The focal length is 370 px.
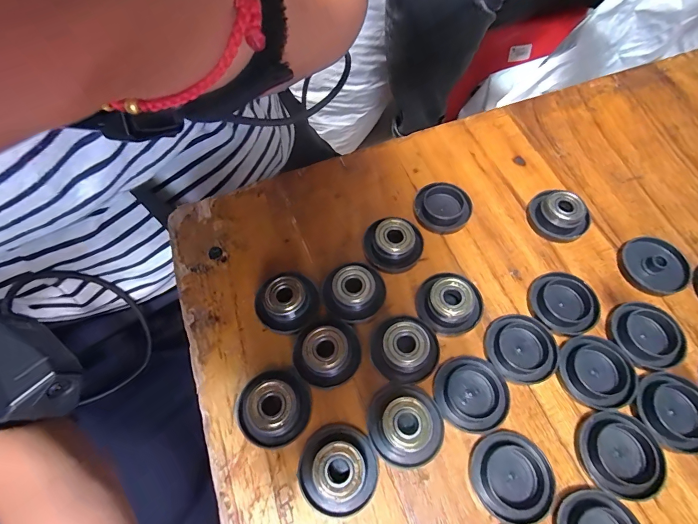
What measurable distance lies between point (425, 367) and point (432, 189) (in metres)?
0.10

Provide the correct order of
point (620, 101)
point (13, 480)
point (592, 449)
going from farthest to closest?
point (620, 101) → point (13, 480) → point (592, 449)

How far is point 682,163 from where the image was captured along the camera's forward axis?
0.23 m

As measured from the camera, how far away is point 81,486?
192 mm

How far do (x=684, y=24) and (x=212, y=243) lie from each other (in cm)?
70.8

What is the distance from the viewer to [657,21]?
20.67 inches

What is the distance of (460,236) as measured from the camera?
213 millimetres

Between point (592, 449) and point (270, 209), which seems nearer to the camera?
point (592, 449)

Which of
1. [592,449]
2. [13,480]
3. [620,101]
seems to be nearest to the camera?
[592,449]

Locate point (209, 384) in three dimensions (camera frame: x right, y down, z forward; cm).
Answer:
(-6.6, 5.8, 17.8)

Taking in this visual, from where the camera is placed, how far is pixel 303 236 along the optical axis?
21.6 centimetres

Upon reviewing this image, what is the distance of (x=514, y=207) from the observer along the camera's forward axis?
0.726 feet

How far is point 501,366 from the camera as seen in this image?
6.93 inches

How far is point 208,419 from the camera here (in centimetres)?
17.1

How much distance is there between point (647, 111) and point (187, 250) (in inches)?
12.34

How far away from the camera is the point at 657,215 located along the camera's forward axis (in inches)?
8.54

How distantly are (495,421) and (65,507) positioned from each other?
0.690 ft

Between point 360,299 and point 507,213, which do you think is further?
point 507,213

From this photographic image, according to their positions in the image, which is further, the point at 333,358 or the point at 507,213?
the point at 507,213

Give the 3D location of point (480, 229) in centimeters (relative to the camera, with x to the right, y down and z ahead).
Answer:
(7.6, -1.9, 21.5)

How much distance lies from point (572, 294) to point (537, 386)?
5.1 cm

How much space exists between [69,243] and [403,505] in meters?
0.27

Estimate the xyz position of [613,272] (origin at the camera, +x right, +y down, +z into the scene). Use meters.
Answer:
(0.141, 0.006, 0.199)
